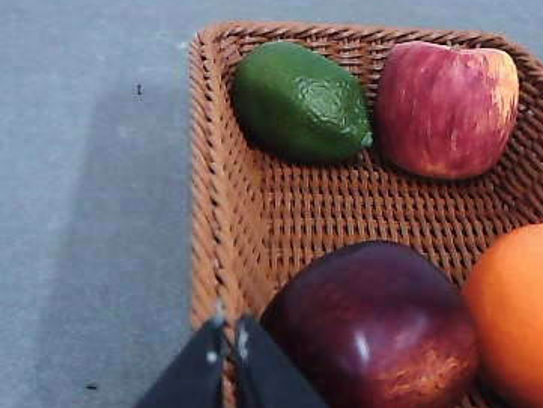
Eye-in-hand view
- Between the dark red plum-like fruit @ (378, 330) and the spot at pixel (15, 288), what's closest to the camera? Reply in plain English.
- The dark red plum-like fruit @ (378, 330), by the look of it.
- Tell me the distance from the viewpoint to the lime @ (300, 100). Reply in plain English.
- Roughly 34.7 centimeters.
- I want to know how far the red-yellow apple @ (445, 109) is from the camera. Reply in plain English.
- I'd say 33.3 centimeters.
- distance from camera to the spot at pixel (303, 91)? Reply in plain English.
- 34.8 centimeters from the camera.
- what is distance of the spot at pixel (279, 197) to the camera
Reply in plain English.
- I'd say 34.8 centimeters.
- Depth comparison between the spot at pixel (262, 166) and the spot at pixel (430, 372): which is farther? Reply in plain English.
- The spot at pixel (262, 166), it's more distant.
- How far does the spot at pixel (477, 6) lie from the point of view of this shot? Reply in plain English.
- I'd say 66.6 centimeters.
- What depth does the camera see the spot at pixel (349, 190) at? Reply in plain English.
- The depth is 36.0 centimeters.
